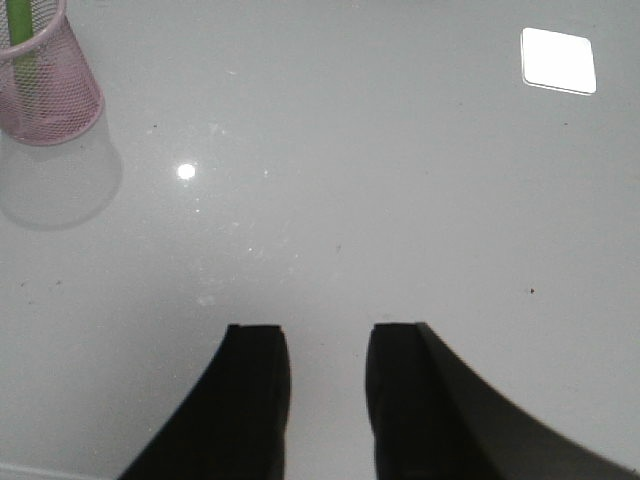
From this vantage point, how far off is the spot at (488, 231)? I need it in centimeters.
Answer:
39.6 cm
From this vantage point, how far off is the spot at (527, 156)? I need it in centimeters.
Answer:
43.2 cm
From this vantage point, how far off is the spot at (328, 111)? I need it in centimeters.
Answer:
43.4 cm
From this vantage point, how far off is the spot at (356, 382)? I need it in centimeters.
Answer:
33.5 cm
